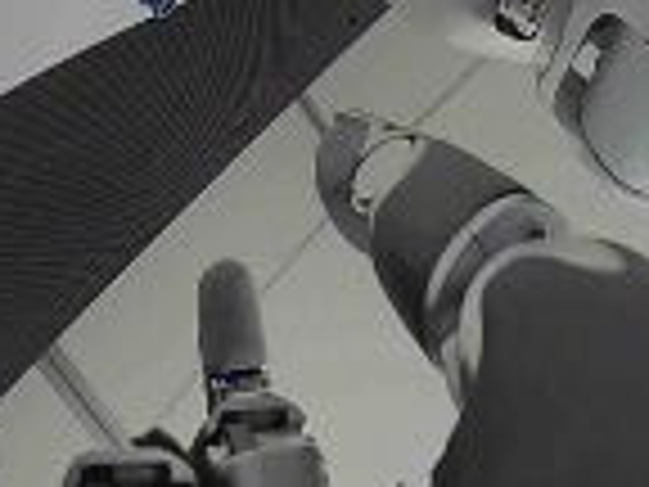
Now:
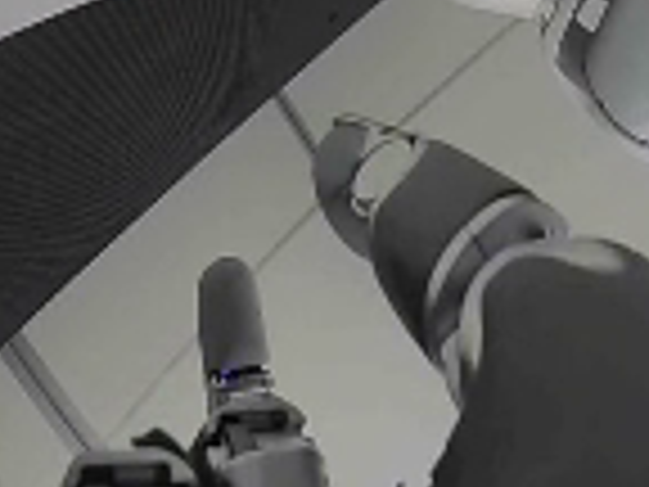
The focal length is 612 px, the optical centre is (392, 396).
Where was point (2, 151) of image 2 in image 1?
[44, 172]
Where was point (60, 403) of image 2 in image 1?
[97, 410]
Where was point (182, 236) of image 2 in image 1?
[210, 243]
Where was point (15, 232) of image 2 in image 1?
[55, 248]
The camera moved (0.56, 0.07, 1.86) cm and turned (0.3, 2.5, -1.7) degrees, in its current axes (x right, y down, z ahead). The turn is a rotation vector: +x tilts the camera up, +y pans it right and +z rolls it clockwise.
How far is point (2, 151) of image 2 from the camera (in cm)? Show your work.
Match in image 1: (44, 172)
Lens distortion: too large to triangulate
Depth by eye ≈ 35.7 cm
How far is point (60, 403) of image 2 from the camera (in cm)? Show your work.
Match in image 1: (97, 410)
Lens distortion: too large to triangulate
Depth by eye ≈ 123.6 cm
